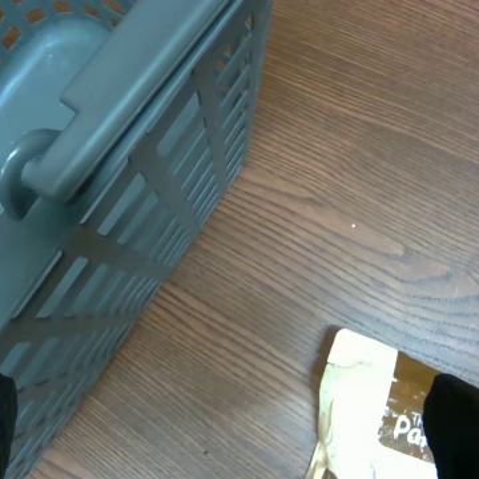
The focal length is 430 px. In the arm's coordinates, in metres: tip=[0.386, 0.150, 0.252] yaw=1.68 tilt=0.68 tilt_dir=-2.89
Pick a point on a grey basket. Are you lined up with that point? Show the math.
Grey basket: pixel (13, 274)
Where the gripper would land if lowered straight down: (248, 352)
Gap right in the image ≈ -0.054 m
Gap up in the image ≈ 0.028 m
Image right, in the arm's axes = (cos(yaw), sin(yaw)) = (cos(1.68), sin(1.68)) = (-0.109, 0.994)
Image up, in the arm's axes = (-sin(yaw), cos(yaw)) = (-0.994, -0.109)
Move = gap right × image right + gap up × image up = -0.054 × (-0.109, 0.994) + 0.028 × (-0.994, -0.109) = (-0.022, -0.057) m
New position = tip + move = (0.386, 0.150) + (-0.022, -0.057) = (0.364, 0.093) m
Length of the move = √((-0.022)² + (-0.057)²) = 0.061 m
Lined up (within 0.02 m)? 0.061 ≥ 0.02, so no
